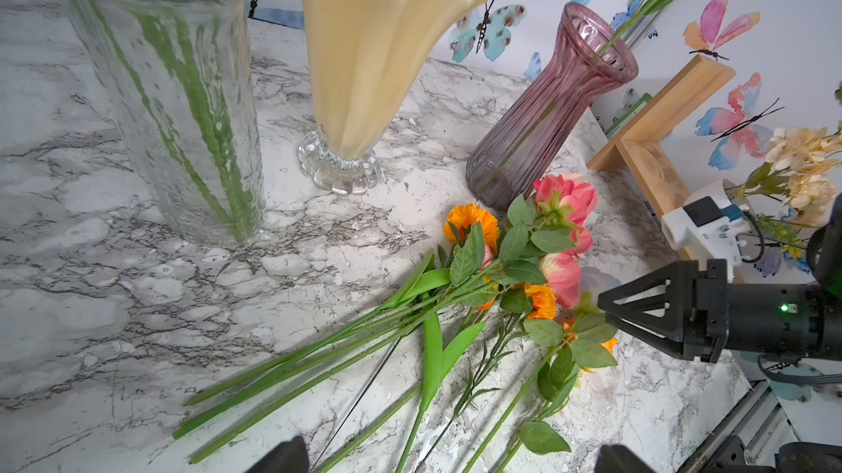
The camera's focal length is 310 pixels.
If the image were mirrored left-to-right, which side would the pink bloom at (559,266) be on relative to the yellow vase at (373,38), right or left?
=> Left.
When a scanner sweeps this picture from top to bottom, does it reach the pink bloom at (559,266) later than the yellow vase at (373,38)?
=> Yes.
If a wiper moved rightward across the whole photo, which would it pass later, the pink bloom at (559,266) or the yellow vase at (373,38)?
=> The pink bloom.
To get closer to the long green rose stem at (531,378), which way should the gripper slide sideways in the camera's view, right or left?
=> Right.
